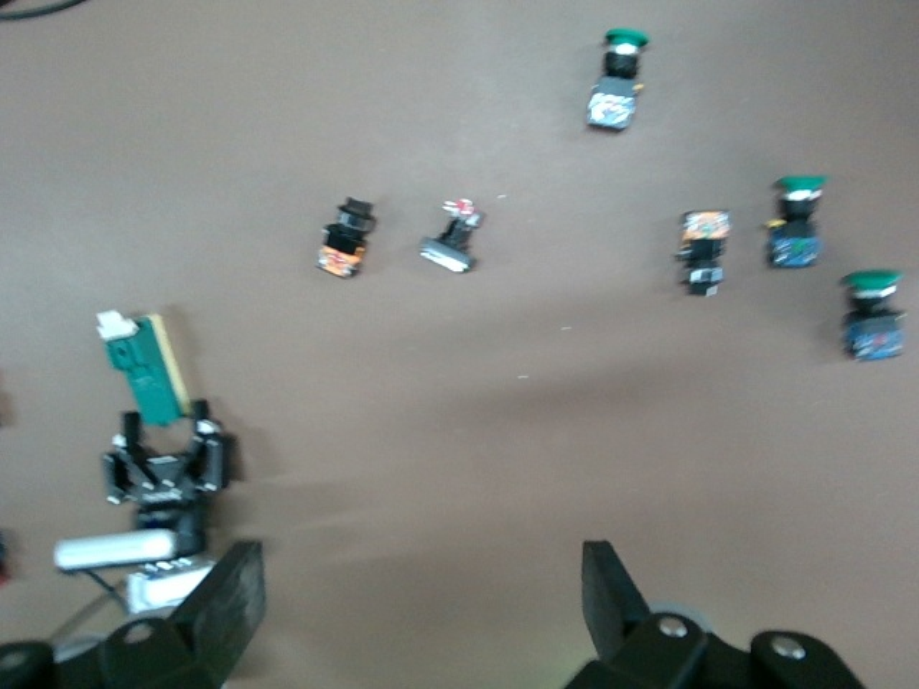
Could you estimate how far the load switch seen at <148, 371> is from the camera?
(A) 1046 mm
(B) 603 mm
(B) 603 mm
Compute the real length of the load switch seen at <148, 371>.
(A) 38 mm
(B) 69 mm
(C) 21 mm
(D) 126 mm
(D) 126 mm
